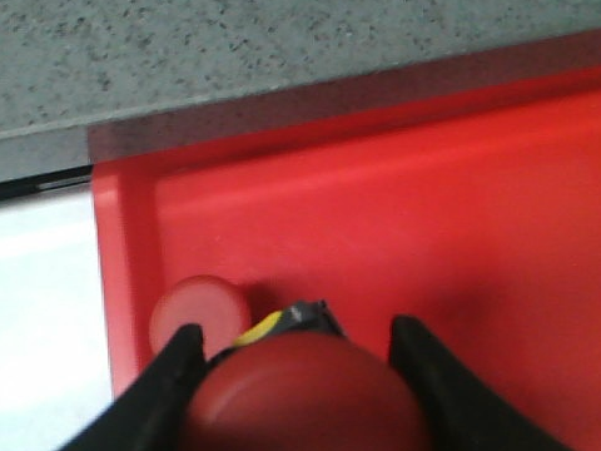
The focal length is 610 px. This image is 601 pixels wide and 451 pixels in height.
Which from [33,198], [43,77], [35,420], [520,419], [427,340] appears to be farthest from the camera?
[33,198]

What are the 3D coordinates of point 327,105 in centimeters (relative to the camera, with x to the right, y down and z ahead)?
(1.2, -5.2, 26.5)

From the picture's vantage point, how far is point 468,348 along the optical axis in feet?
0.989

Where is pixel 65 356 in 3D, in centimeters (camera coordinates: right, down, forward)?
(-11.6, 6.4, 30.8)

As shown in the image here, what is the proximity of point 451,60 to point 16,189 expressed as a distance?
0.230 metres

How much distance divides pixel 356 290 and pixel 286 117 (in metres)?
0.096

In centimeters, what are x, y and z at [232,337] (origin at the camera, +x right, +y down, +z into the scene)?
(-2.5, 4.1, 23.1)

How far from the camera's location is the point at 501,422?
0.079m

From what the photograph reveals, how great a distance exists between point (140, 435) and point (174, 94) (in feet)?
0.595

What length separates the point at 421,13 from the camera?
248 mm

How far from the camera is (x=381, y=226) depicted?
318 millimetres

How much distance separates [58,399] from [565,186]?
0.276m

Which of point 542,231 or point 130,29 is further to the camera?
point 542,231

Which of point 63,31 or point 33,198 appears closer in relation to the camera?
point 63,31

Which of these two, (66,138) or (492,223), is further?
(492,223)

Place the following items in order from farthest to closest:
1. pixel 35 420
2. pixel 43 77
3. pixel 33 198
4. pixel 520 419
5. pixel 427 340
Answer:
pixel 33 198 > pixel 35 420 > pixel 43 77 > pixel 427 340 > pixel 520 419

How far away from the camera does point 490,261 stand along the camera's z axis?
0.313m

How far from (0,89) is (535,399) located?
0.270 metres

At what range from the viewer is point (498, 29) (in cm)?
24.6

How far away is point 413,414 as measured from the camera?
87mm

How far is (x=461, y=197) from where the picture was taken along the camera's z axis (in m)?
0.322

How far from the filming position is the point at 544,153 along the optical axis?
1.076 feet

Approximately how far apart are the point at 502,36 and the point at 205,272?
0.175 metres
